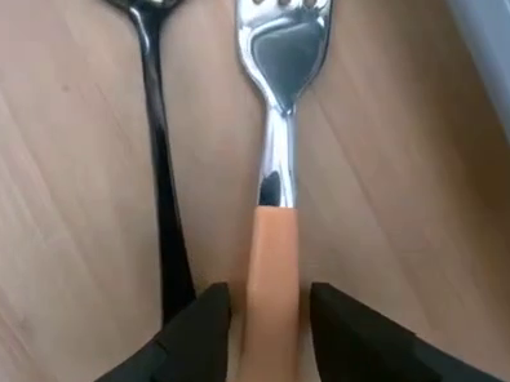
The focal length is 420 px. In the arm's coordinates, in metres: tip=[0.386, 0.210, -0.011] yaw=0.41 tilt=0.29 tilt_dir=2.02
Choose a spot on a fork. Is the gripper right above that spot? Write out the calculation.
Fork: pixel (275, 194)
Spot straight below the gripper: (275, 302)
Error right in the picture ≈ -0.001 m
Error up in the picture ≈ 0.028 m
Picture right, in the arm's axes = (cos(yaw), sin(yaw)) = (cos(0.41), sin(0.41)) = (0.917, 0.399)
Picture up, in the arm's axes = (-sin(yaw), cos(yaw)) = (-0.399, 0.917)
Move = error right × picture right + error up × picture up = -0.001 × (0.917, 0.399) + 0.028 × (-0.399, 0.917) = (-0.012, 0.025) m
Goal = tip + move = (0.386, 0.210) + (-0.012, 0.025) = (0.374, 0.235) m
Distance to move = √((-0.012)² + 0.025²) = 0.028 m
Lined up (within 0.02 m)? 0.028 ≥ 0.02, so no
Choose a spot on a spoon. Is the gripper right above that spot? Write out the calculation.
Spoon: pixel (156, 155)
Spot straight below the gripper: (275, 302)
Error right in the picture ≈ -0.028 m
Error up in the picture ≈ 0.036 m
Picture right, in the arm's axes = (cos(yaw), sin(yaw)) = (cos(0.41), sin(0.41)) = (0.917, 0.399)
Picture up, in the arm's axes = (-sin(yaw), cos(yaw)) = (-0.399, 0.917)
Move = error right × picture right + error up × picture up = -0.028 × (0.917, 0.399) + 0.036 × (-0.399, 0.917) = (-0.040, 0.022) m
Goal = tip + move = (0.386, 0.210) + (-0.040, 0.022) = (0.346, 0.232) m
Distance to move = √((-0.040)² + 0.022²) = 0.046 m
Lined up (within 0.02 m)? 0.046 ≥ 0.02, so no
